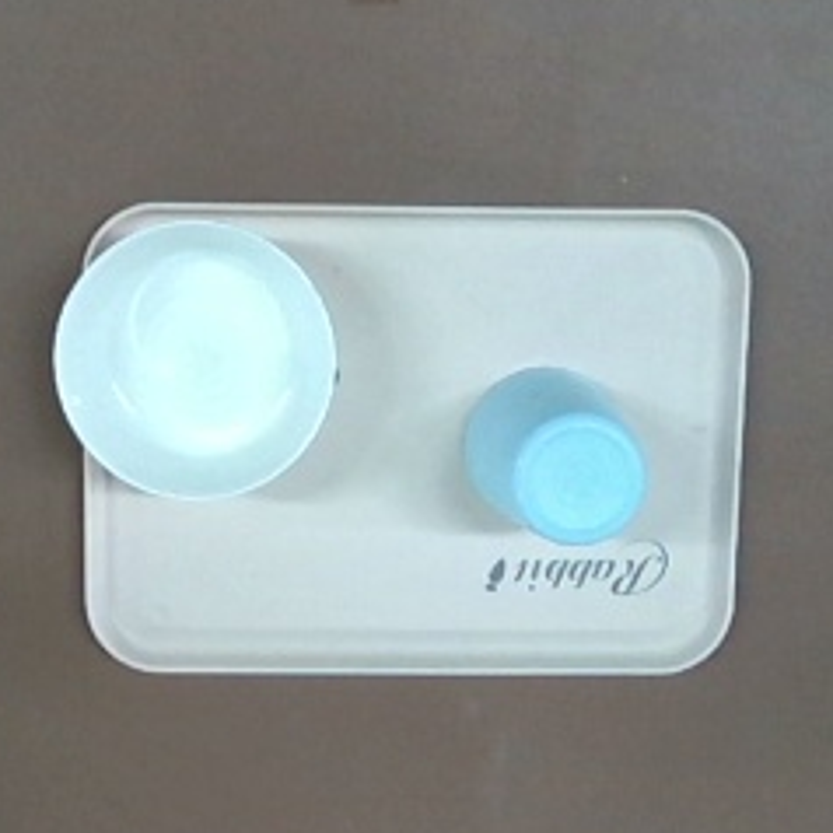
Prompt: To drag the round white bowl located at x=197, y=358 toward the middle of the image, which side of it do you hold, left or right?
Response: Right

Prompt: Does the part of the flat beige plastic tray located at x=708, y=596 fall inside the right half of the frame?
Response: Yes

